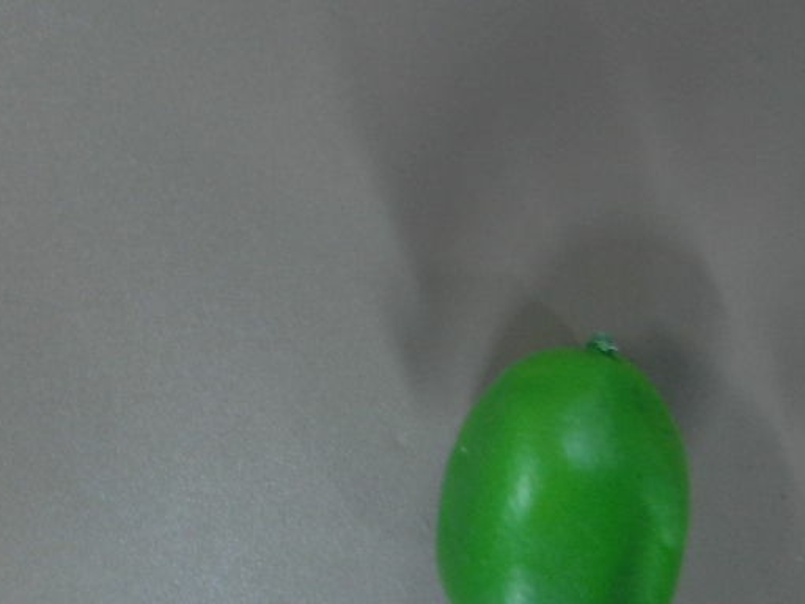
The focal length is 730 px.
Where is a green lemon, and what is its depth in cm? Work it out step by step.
Location: (565, 494)
Edge pixels: (447, 469), (686, 469)
Size in the image = 686 − 447 = 239 px
Real size ≈ 5.2 cm
Depth = focal length × real size / size in the image = 730 × 5.2 / 239 = 15.9 cm
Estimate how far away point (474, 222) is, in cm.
17.9
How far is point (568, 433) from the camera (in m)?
0.147
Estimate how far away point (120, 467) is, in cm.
19.5
